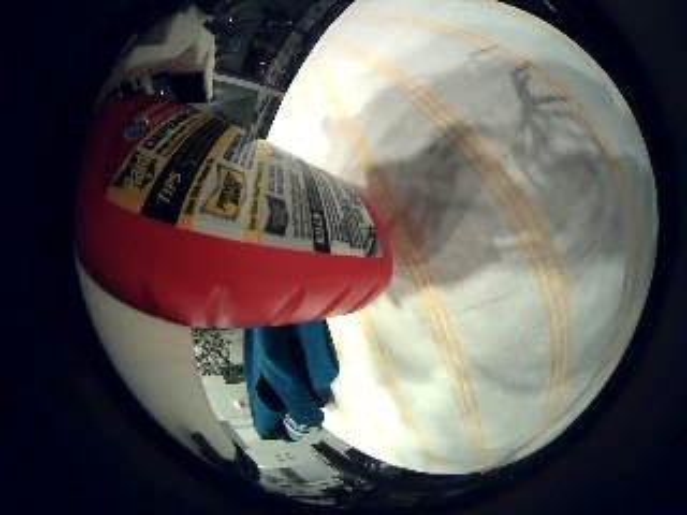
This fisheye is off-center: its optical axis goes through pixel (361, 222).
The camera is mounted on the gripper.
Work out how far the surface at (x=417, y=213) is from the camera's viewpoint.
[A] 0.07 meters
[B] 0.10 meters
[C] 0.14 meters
B
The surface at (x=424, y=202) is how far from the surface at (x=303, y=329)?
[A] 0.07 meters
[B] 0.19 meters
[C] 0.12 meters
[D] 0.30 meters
B
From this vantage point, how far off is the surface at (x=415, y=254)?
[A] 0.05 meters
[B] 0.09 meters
B
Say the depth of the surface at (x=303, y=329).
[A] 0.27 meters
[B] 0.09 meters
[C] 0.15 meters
C
